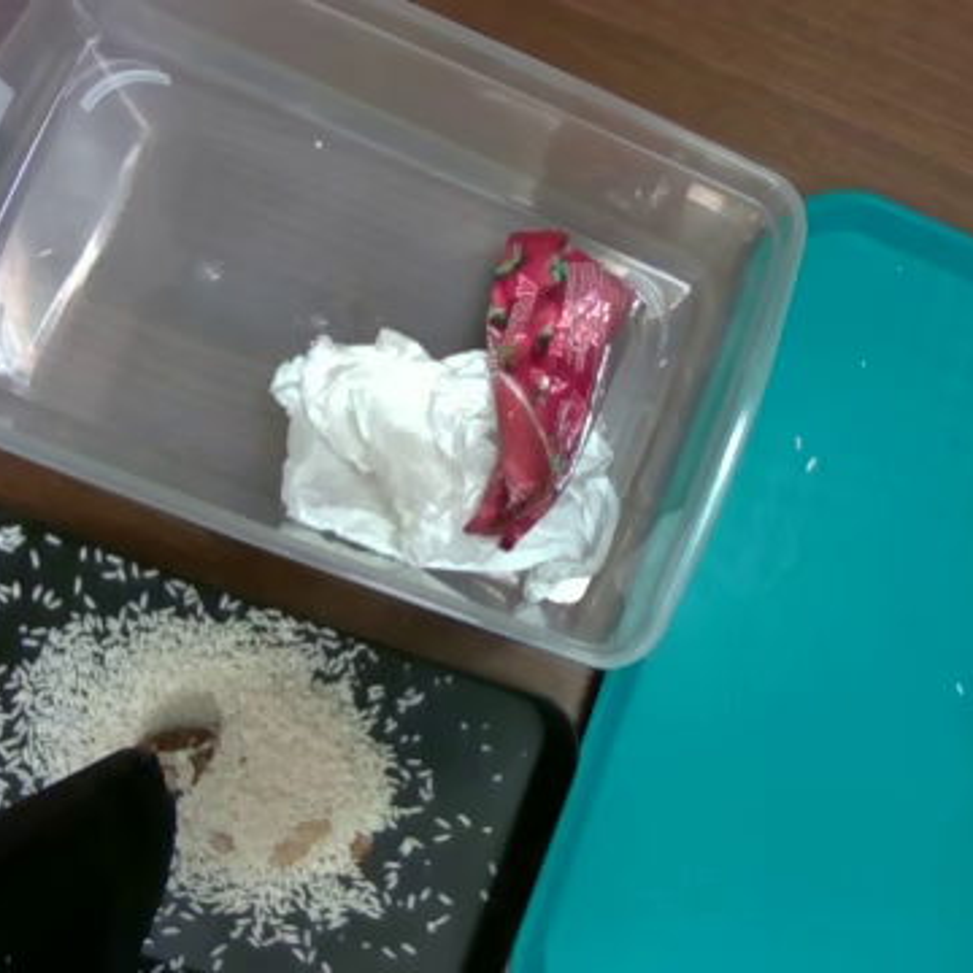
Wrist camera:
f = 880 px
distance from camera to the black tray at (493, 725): 15.1 in
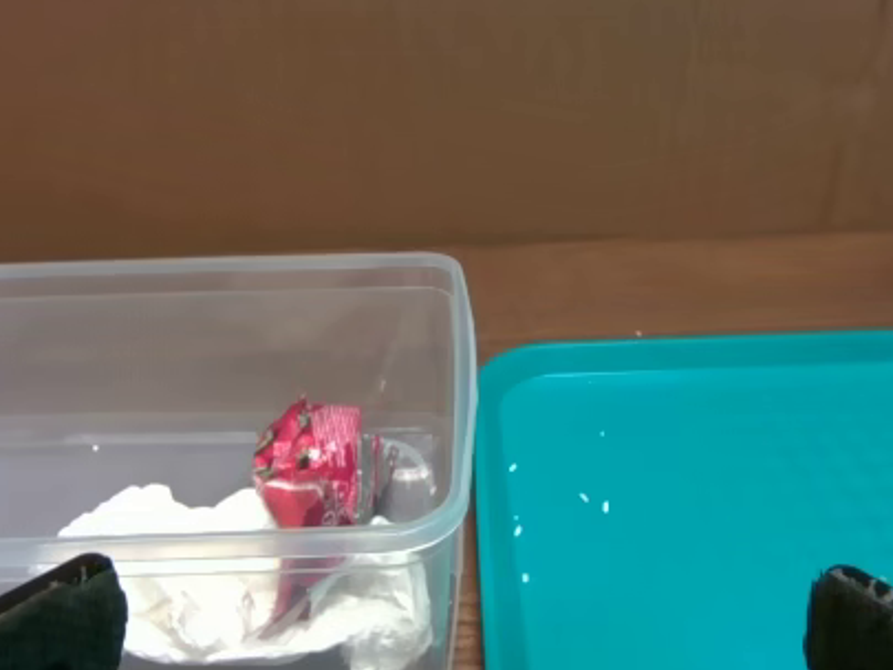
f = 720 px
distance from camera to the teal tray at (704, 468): 14.1 in
